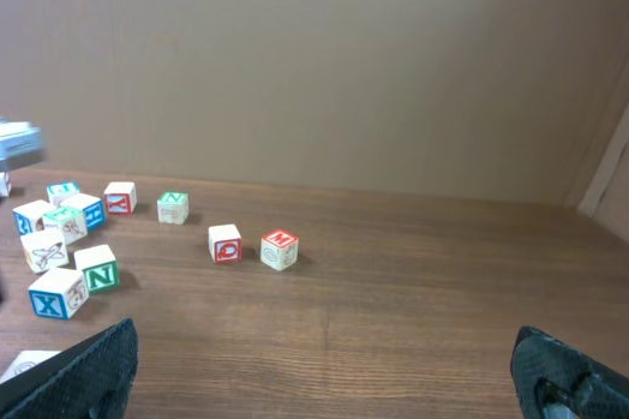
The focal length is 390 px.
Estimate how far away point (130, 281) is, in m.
0.383
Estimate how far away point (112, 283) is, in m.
0.370
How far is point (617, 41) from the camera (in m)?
0.574
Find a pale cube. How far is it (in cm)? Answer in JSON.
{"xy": [58, 291], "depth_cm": 31.8}
